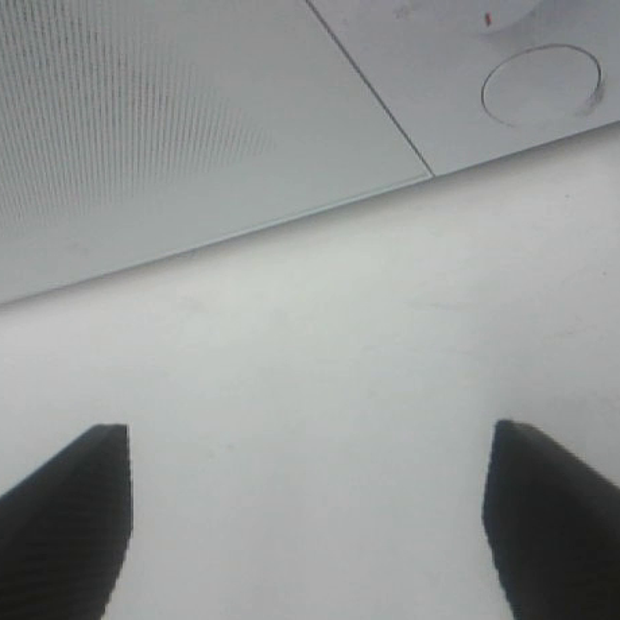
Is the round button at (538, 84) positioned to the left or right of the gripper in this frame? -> right
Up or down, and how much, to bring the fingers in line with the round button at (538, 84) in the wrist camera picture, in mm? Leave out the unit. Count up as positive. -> 60
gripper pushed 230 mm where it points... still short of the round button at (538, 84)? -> no
